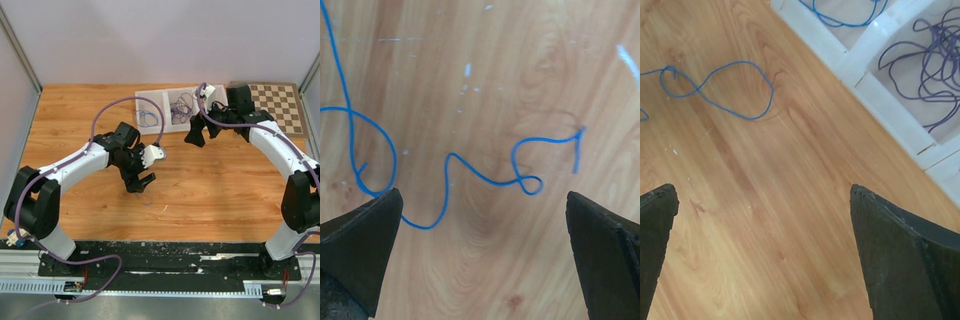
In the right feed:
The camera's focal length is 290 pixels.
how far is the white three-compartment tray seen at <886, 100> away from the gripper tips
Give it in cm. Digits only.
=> 18.3
